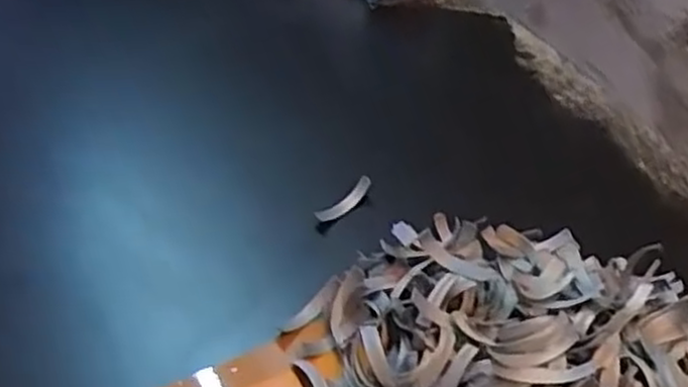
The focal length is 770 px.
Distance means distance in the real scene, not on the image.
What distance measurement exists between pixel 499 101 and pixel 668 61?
20.9 cm

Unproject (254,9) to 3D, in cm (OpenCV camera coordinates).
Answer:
(-8.7, -17.8, 74.8)

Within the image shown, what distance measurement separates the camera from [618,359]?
0.403 metres

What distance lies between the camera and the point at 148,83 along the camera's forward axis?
2.696ft

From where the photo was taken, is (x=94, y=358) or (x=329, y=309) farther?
(x=94, y=358)

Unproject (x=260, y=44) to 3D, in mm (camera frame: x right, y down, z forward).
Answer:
(-84, -149, 775)

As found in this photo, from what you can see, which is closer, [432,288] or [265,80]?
[432,288]

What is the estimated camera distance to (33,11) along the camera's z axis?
2.524ft

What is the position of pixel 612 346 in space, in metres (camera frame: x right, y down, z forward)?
(0.141, 0.080, 0.402)

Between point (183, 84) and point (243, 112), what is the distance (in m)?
0.070

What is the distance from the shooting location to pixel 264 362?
0.451 m

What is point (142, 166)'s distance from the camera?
871mm

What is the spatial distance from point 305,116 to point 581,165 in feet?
1.011

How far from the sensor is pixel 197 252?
2.922 ft

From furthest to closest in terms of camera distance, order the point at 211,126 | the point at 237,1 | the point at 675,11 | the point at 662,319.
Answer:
1. the point at 211,126
2. the point at 237,1
3. the point at 675,11
4. the point at 662,319

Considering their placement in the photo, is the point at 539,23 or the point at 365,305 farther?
the point at 539,23

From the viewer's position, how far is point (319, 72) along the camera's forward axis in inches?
31.61

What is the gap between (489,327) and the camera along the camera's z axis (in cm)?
42.2

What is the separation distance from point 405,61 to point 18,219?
461 mm

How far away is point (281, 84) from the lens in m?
0.812

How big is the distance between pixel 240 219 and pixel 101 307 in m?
0.218

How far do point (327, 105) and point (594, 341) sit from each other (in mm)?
494

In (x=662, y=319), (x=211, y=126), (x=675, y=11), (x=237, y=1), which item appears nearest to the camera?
(x=662, y=319)
